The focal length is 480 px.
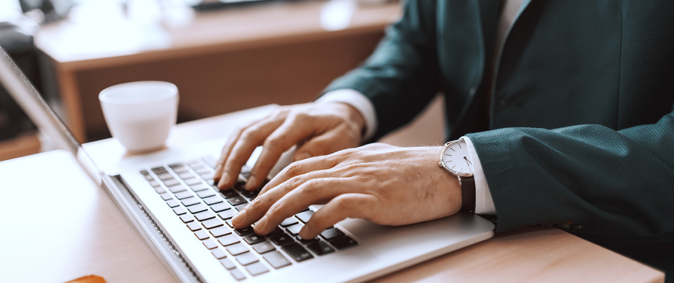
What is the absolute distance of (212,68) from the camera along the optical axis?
1.85 metres

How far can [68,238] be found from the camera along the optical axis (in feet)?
1.59

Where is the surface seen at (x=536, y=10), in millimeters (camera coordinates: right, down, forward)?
(306, -201, 741)

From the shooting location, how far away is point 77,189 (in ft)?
1.96

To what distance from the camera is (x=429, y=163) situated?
501 millimetres

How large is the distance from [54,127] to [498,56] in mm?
655

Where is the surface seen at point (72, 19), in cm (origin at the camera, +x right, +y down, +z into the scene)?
(-93, -43, 170)

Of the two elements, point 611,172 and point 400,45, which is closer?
point 611,172

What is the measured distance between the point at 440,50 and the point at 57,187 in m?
0.72

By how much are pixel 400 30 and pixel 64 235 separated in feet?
2.56

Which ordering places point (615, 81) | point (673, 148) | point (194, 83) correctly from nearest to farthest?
point (673, 148) < point (615, 81) < point (194, 83)

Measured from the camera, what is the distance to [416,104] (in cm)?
98

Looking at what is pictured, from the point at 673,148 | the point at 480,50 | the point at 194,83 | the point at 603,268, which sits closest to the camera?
the point at 603,268

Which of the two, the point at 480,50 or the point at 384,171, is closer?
the point at 384,171

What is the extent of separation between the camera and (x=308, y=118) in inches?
26.5

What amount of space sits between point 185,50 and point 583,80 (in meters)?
1.05

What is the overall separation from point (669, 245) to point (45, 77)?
5.10 ft

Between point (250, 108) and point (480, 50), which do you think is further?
point (250, 108)

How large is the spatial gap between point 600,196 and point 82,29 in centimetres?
161

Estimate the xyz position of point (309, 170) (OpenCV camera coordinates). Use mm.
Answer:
(-29, 30, 508)

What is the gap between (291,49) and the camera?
78.1 inches

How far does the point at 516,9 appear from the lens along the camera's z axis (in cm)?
85

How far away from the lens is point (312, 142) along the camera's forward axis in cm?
64
